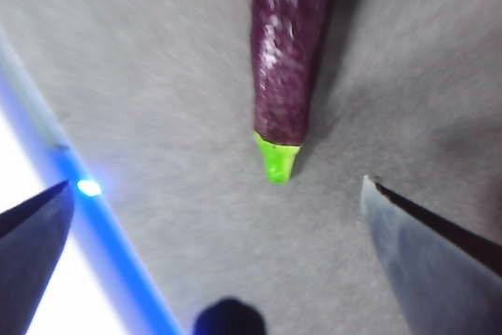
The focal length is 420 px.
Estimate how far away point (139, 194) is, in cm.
24.8
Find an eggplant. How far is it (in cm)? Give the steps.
Location: (291, 29)
Edge pixels: (251, 24), (321, 37)
Apparent span = sqrt((321 - 251)**2 + (37 - 24)**2) = 71 px
Actual span ~ 3.4 cm
Depth = focal length * actual span / apparent span = 420 * 3.4 / 71 = 20.1 cm
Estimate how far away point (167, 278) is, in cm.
24.6
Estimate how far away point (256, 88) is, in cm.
20.5
